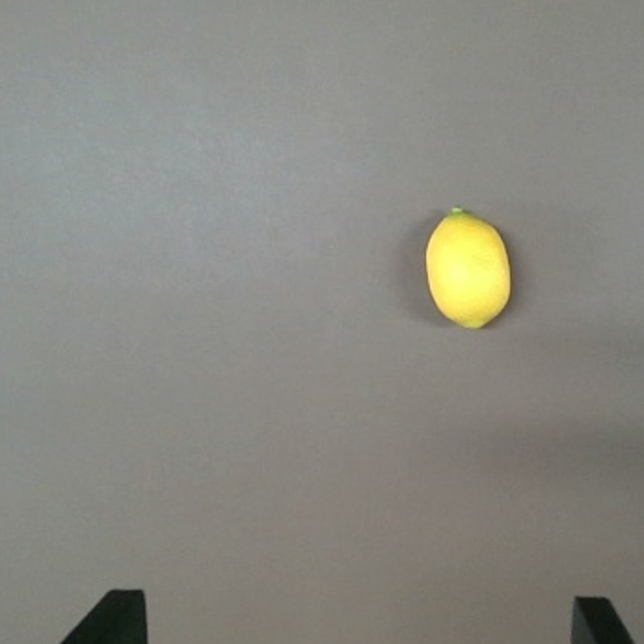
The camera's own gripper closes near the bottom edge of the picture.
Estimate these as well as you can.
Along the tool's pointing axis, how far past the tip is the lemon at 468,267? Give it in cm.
38cm.
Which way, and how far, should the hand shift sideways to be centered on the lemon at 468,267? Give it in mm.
55mm to the right.
